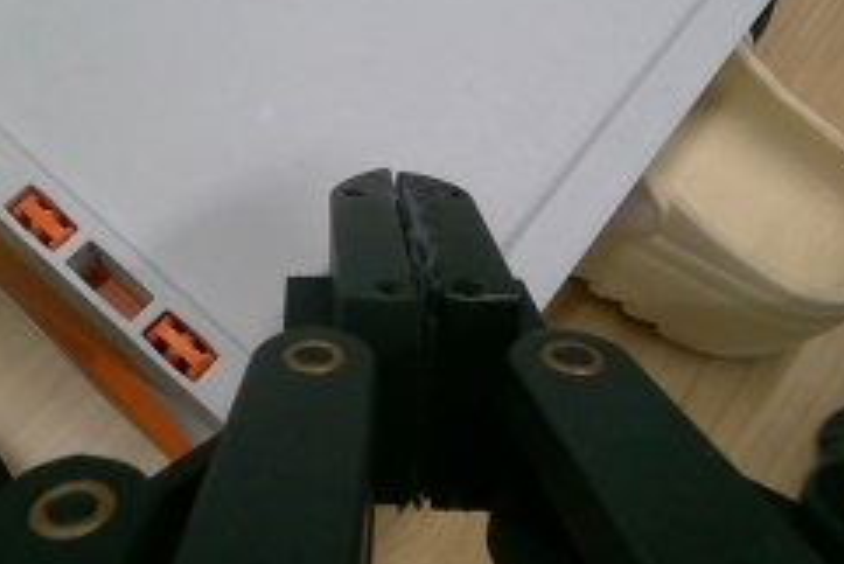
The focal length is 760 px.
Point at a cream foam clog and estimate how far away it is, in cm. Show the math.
Pixel: (744, 253)
Edges: (682, 341), (834, 131)
Size in the image = √((834 - 682)² + (341 - 131)²) = 259 px
Physical size ≈ 9.0 cm
Distance = focal length · physical size / size in the image = 760 · 9.0 / 259 = 26.4 cm
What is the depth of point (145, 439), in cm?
25.8
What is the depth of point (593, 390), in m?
0.068
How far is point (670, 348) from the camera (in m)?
0.299
